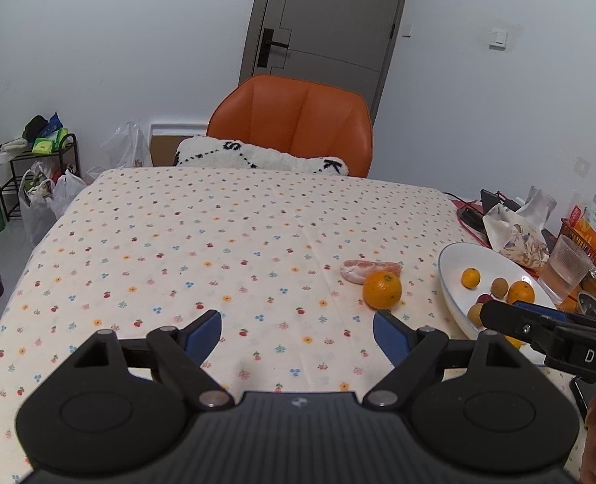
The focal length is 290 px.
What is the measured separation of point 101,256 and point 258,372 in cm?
20.3

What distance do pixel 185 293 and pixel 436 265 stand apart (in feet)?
1.02

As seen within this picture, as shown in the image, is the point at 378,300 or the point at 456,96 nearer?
the point at 378,300

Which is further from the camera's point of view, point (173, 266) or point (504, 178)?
point (504, 178)

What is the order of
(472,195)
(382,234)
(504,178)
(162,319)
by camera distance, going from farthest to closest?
(472,195) → (504,178) → (382,234) → (162,319)

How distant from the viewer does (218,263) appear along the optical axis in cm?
28.4

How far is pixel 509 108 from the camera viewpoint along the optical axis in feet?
2.60

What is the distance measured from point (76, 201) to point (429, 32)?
1696 millimetres

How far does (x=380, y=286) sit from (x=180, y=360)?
21.5cm

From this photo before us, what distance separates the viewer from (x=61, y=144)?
1.13m

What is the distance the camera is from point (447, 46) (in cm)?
103.2

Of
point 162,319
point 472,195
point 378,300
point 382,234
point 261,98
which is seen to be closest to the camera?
point 162,319

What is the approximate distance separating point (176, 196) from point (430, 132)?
130.5 centimetres

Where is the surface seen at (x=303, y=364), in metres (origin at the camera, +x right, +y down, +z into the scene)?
(0.004, 0.094, 0.208)

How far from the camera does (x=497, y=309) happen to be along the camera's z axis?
0.15 metres

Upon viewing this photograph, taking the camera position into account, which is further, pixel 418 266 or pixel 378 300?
pixel 418 266

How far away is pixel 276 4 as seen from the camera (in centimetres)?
117.8

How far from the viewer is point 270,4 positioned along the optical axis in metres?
1.17

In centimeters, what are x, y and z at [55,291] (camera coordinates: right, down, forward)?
(-23.1, 4.6, 19.8)

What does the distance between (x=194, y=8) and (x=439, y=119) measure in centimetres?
141.1

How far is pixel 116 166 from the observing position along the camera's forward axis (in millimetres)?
1287

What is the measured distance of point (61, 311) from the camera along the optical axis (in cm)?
18.4

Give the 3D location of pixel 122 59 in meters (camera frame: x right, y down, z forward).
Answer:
(-0.976, -1.019, 1.136)
